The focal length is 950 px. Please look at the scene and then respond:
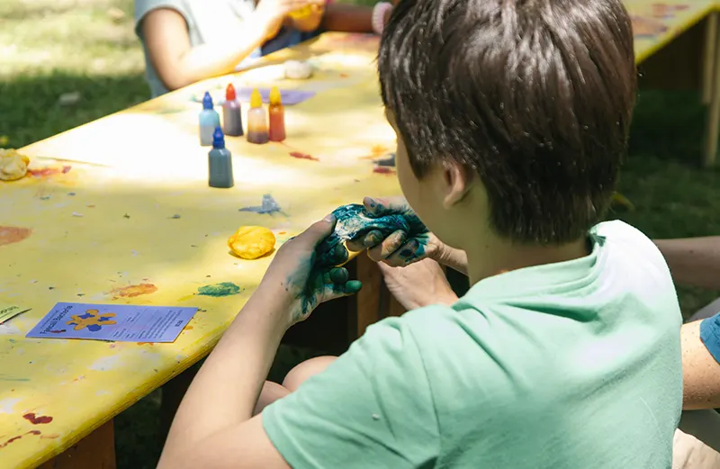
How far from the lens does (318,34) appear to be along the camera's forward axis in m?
4.01

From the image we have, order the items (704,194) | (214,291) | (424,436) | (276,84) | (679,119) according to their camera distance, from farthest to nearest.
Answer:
(679,119) > (704,194) > (276,84) > (214,291) > (424,436)

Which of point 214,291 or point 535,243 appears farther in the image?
point 214,291

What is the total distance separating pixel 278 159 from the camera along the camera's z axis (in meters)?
2.48

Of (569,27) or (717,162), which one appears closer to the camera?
(569,27)

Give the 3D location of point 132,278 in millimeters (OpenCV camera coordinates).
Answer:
(-422, 82, 1771)

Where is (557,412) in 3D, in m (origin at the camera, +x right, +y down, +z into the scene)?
(0.21, 0.19, 1.03)

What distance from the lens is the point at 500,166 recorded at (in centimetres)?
110

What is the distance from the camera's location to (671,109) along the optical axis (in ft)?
20.1

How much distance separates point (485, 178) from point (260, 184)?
1232mm

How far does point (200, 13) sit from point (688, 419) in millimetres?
2300

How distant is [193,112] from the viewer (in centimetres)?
284

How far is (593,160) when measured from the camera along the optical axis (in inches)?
43.9

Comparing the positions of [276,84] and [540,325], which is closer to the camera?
[540,325]

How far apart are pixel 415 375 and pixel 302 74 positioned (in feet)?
7.87

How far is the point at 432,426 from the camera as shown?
1002 millimetres

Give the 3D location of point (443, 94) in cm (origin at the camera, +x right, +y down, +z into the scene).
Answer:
(10, -16, 111)

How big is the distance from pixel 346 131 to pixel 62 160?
79cm

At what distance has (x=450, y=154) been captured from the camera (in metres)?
1.13

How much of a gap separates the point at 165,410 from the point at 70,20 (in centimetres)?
627

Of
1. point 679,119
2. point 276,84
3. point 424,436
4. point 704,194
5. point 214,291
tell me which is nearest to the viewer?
point 424,436

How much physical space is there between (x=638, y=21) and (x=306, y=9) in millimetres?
1416

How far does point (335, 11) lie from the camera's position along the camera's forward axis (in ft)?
13.3
